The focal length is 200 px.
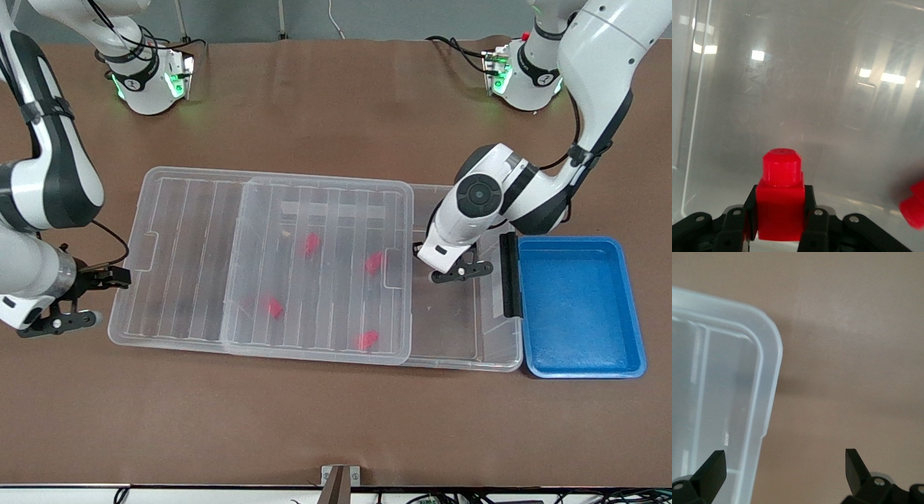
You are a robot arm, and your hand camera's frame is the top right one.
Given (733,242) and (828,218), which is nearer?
(733,242)

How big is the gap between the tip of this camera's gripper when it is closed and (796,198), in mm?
44

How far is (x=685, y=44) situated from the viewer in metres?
0.180

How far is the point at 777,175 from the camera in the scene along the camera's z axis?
127mm

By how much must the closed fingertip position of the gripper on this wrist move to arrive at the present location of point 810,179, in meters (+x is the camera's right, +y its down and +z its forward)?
(0.025, -0.010, 0.041)

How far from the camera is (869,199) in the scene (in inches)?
8.17

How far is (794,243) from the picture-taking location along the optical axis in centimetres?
21.8

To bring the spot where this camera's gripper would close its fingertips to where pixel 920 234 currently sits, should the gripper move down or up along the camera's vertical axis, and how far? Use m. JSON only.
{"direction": "down", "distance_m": 0.052}

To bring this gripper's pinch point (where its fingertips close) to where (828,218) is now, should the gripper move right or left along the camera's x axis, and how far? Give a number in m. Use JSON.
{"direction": "right", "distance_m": 0.029}

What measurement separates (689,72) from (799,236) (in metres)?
0.168

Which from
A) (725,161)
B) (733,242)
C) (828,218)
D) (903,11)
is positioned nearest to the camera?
(733,242)

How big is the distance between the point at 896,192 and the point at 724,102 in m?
0.191

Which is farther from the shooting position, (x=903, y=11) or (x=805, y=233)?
(x=903, y=11)

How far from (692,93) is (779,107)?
8.4 cm

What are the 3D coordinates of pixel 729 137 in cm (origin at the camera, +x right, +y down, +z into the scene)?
(-6.7, 1.1, 19.8)

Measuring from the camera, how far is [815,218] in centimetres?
11.1

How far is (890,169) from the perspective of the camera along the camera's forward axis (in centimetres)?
20.0

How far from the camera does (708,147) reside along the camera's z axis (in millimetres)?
201

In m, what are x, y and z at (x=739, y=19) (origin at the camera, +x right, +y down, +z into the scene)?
(-0.051, -0.093, 0.176)

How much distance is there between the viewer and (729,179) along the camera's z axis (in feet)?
0.678

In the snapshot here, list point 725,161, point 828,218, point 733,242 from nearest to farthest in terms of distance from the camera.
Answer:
point 733,242, point 828,218, point 725,161

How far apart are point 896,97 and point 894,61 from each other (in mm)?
32

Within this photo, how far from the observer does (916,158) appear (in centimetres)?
19.7

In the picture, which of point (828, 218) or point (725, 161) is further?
point (725, 161)

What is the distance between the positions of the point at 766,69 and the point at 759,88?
18 mm

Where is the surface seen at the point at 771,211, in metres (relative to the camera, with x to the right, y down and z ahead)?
(-0.017, 0.054, 0.126)

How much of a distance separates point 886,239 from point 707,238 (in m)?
0.089
